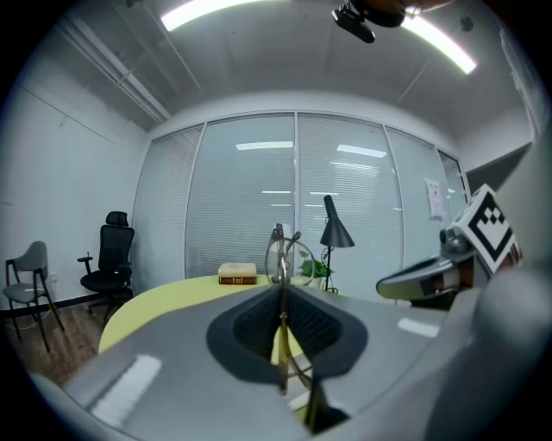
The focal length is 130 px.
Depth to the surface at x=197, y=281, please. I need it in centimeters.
66.7 centimeters
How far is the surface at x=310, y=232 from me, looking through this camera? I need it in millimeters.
1063 millimeters
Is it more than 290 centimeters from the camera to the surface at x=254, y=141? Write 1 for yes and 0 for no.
0
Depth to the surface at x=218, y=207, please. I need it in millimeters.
1140 millimeters
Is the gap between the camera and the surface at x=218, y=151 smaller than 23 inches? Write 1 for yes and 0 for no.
0
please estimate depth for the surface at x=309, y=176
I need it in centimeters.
112.3 centimeters
